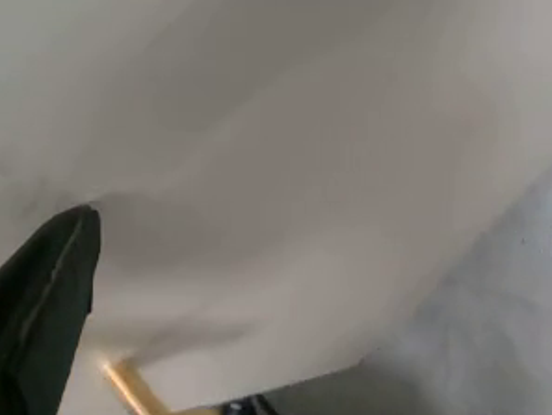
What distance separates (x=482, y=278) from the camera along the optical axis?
73.2 cm

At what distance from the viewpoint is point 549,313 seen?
27.51 inches

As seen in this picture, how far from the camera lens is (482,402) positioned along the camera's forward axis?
704mm

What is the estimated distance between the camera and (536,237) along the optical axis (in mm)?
721
